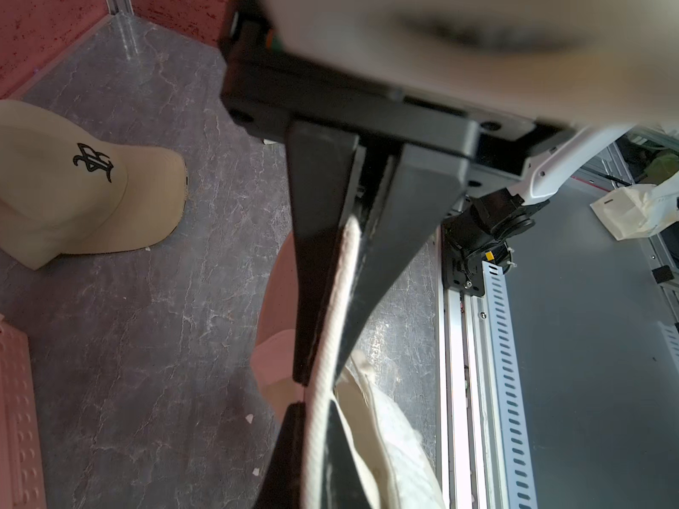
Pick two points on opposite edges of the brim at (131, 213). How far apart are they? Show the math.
Actual size ≈ 16.1 cm
Opposite edges: (113, 251), (164, 148)
Apparent size = √((164 - 113)² + (251 - 148)²) = 115 px
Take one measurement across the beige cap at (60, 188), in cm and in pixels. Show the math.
Actual size ≈ 16.9 cm
Opposite edges: (34, 268), (80, 128)
Apparent size = √((80 - 34)² + (268 - 128)²) = 147 px
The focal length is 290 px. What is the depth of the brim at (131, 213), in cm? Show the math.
Distance from the camera = focal length · actual size / apparent size = 290 · 16.1 / 115 = 40.6 cm
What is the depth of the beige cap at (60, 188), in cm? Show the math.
Distance from the camera = focal length · actual size / apparent size = 290 · 16.9 / 147 = 33.3 cm
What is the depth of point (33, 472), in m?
0.252
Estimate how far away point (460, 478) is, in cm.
35.0
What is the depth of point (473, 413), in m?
0.388
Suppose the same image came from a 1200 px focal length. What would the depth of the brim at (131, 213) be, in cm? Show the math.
Distance from the camera = focal length · actual size / apparent size = 1200 · 16.1 / 115 = 168.0 cm
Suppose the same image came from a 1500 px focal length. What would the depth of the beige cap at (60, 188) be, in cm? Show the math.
Distance from the camera = focal length · actual size / apparent size = 1500 · 16.9 / 147 = 172.4 cm
